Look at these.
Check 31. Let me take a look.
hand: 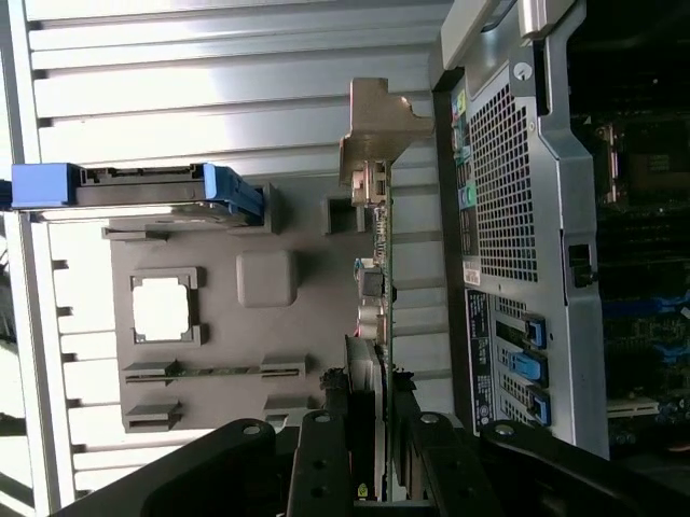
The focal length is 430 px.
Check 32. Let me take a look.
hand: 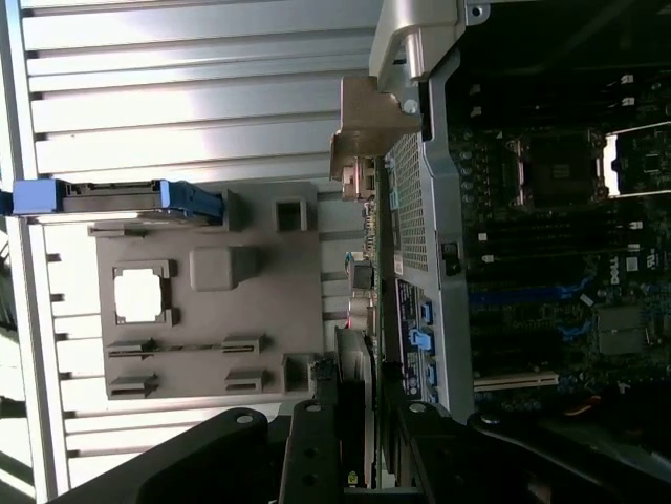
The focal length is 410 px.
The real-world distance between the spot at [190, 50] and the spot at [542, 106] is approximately 347 millimetres.
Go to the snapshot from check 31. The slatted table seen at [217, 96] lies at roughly 358 millimetres from the camera.
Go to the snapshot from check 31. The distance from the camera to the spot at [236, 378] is 355 millimetres.
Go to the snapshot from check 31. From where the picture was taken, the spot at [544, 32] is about 199 millimetres away.
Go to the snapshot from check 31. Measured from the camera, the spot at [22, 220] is 358 millimetres away.
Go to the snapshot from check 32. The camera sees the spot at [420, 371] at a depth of 402 millimetres.
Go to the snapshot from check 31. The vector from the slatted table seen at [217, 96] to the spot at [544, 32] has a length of 259 millimetres.
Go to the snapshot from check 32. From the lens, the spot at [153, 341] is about 405 millimetres away.
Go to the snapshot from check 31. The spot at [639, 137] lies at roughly 340 millimetres from the camera.
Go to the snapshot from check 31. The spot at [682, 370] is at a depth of 350 millimetres.
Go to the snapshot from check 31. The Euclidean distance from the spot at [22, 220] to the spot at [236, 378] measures 227 millimetres.
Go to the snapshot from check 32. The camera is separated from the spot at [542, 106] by 390 millimetres.
